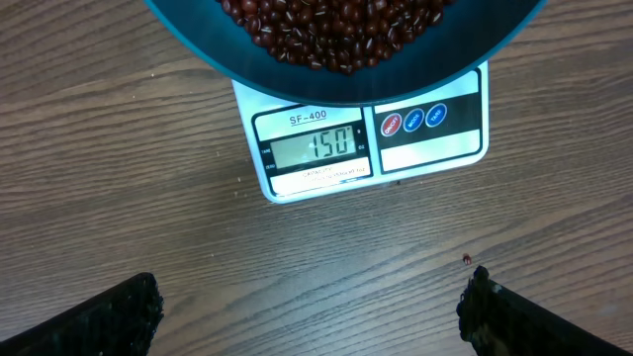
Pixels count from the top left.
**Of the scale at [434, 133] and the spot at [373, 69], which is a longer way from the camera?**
the scale at [434, 133]

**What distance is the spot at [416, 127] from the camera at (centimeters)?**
20 cm

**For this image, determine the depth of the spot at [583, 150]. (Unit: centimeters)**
23 cm

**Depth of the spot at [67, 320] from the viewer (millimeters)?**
64 mm

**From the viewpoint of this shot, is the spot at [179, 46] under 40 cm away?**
yep

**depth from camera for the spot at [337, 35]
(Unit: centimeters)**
16 cm

